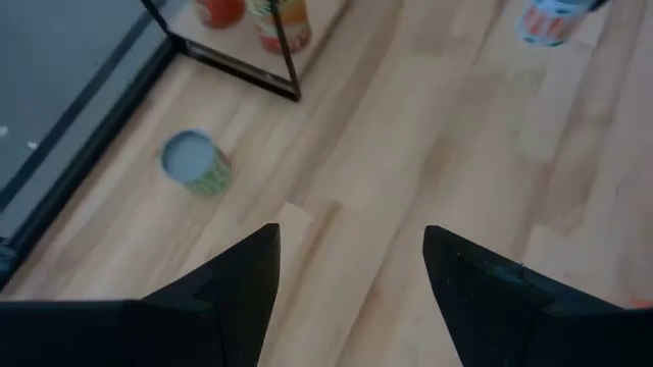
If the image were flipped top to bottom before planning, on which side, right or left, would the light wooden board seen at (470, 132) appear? right
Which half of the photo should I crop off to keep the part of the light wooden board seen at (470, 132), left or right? left
